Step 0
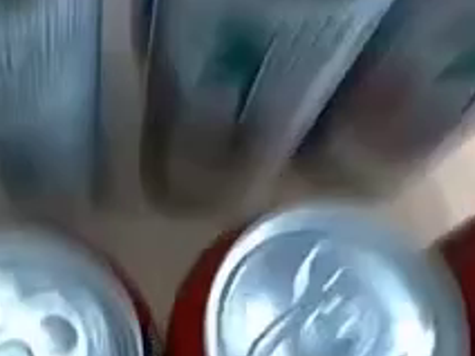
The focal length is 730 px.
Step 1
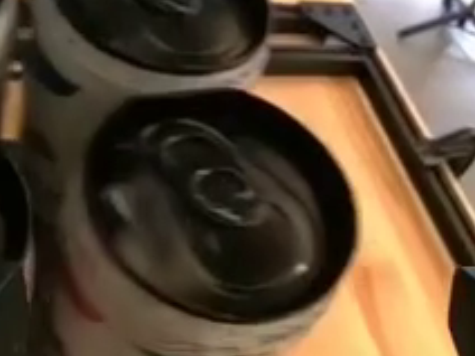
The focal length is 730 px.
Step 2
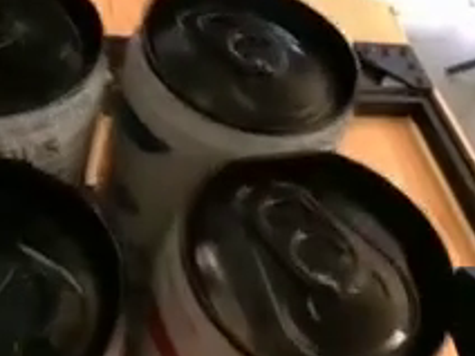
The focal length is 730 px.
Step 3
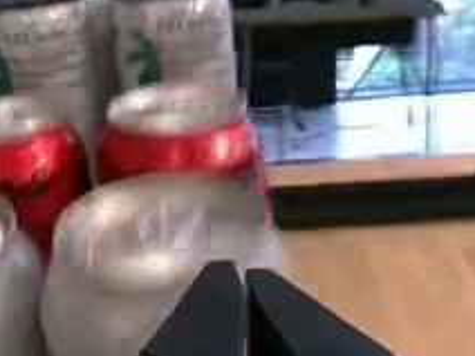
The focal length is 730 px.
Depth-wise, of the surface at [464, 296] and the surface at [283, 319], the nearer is the surface at [283, 319].
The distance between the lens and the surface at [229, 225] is 7.2 inches.
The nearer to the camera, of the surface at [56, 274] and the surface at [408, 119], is the surface at [56, 274].
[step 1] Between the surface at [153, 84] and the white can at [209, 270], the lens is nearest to the white can at [209, 270].
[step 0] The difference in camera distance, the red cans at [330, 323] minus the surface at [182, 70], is -1.3 inches.
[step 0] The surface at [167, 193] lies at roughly 10.9 inches from the camera.
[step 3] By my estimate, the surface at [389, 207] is 31.0 inches from the camera.
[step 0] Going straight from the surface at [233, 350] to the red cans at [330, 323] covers 0.8 inches.
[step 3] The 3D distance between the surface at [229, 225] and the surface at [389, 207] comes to 24.6 inches.
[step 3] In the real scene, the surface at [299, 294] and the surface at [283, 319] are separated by 0.3 inches, point to point.
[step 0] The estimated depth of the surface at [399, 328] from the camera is 6.2 inches.
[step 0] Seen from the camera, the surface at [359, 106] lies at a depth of 9.2 inches.
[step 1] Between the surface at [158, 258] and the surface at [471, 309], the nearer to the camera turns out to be the surface at [471, 309].
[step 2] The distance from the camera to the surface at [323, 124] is 6.5 inches.
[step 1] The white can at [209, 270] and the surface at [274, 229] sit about 0.7 inches from each other.
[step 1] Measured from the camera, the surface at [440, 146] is 23.8 inches away.
